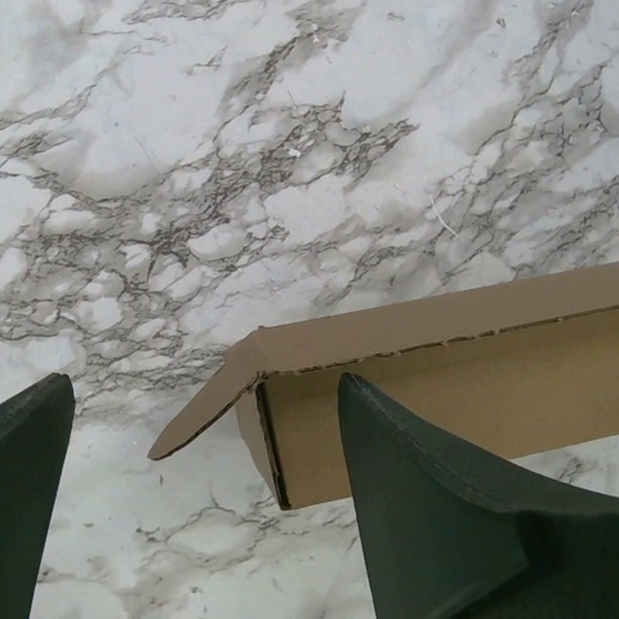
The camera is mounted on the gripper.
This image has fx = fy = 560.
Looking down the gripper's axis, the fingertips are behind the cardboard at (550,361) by 1.4 in.
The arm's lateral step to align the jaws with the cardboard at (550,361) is 4.9 in right.
